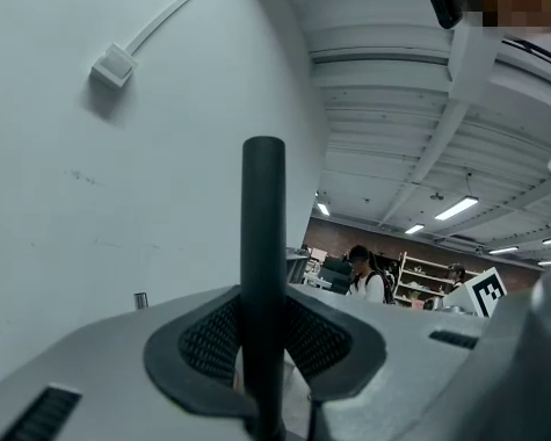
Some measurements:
From the lens, point (278, 203) is about 0.3 feet away.
The depth of point (106, 146) is 1.0 feet.
The distance between the lens and the nozzle @ (263, 258) is 0.3 feet.
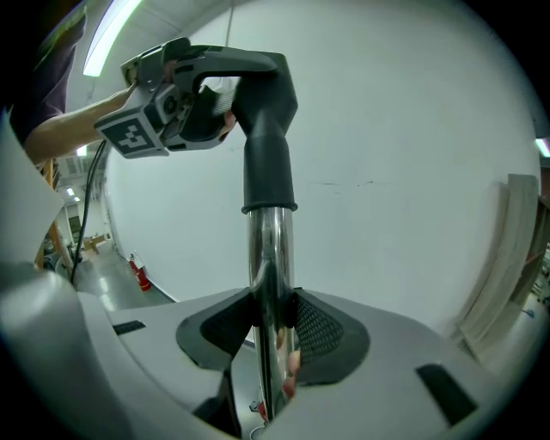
From the lens, the chrome wand @ (268, 257) is about 0.3 feet away.
The depth of point (279, 225) is 0.3 feet.
The distance between the lens and point (369, 185) is 0.9 feet.
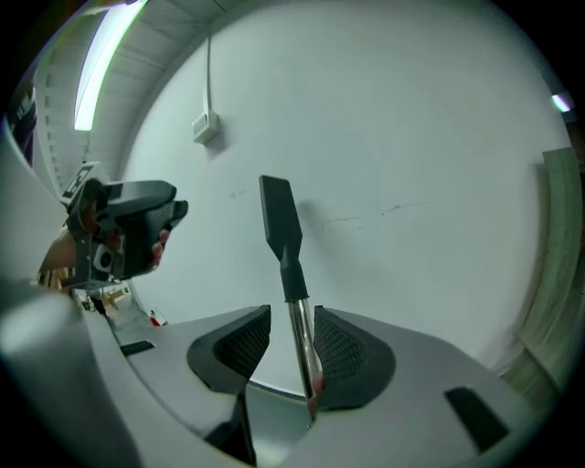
From the lens, point (361, 147) is about 0.8 feet away.
The depth of point (405, 321) is 0.9 feet.
The distance between the lens and point (261, 234) is 1.2 feet.
